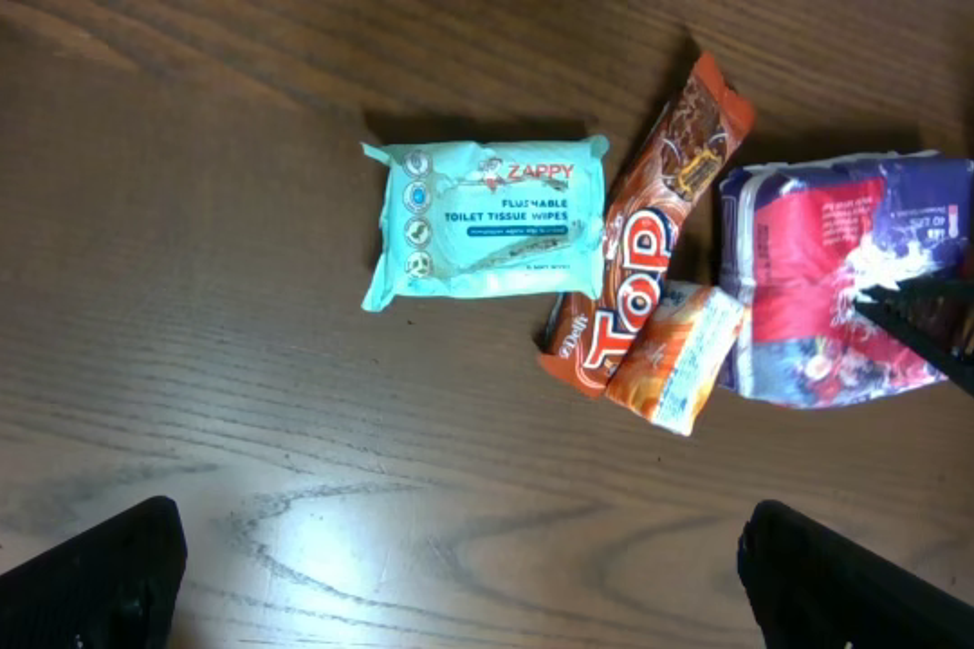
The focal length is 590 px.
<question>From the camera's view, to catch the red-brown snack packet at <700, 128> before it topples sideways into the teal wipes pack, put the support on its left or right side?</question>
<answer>left</answer>
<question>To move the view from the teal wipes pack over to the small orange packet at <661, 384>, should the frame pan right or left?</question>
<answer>right</answer>
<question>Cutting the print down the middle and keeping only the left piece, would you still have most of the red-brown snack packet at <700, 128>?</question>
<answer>no</answer>
